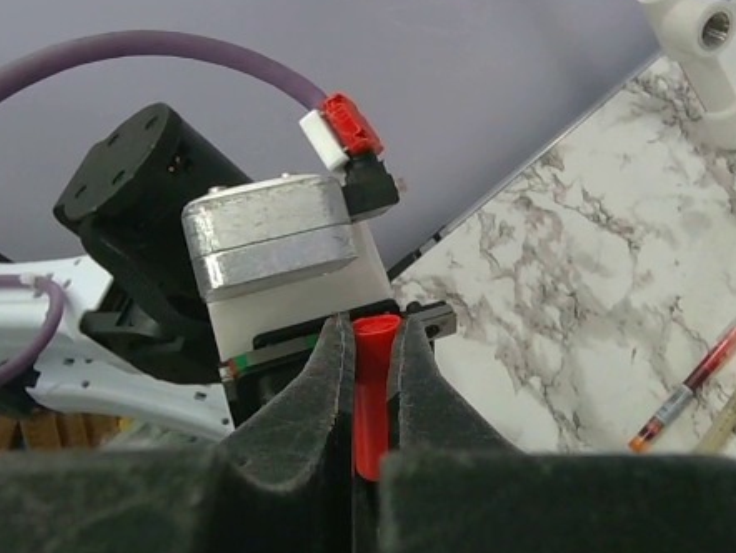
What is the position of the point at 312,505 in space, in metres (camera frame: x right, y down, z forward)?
(-0.006, 0.024, 0.069)

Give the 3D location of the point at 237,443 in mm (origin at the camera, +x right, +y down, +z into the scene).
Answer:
(-16, 21, 83)

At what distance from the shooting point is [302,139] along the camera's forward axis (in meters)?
0.669

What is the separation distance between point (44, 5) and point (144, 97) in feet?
0.350

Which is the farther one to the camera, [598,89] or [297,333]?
[598,89]

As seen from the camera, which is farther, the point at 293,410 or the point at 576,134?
the point at 576,134

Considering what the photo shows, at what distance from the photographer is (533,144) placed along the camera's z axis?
0.735 meters

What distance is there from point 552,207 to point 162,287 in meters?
0.459

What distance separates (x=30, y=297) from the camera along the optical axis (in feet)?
1.275

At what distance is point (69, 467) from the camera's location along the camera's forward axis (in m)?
0.036

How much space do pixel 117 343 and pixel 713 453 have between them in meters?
0.365

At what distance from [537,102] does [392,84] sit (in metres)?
0.169

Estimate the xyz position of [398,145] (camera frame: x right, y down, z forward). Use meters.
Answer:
(0.034, -0.141, 0.699)

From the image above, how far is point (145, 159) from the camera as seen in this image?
23.2 cm

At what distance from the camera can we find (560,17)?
0.652m

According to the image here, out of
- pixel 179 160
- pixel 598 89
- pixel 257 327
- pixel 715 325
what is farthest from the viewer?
pixel 598 89

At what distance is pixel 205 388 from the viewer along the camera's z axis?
1.577 ft

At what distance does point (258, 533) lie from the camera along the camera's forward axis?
0.050 m

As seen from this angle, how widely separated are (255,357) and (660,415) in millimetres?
345

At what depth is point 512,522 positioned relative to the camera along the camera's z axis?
32 mm

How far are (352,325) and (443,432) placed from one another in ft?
0.213

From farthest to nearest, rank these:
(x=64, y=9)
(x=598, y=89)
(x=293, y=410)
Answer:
(x=598, y=89), (x=64, y=9), (x=293, y=410)

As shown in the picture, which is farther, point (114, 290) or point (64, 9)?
point (64, 9)
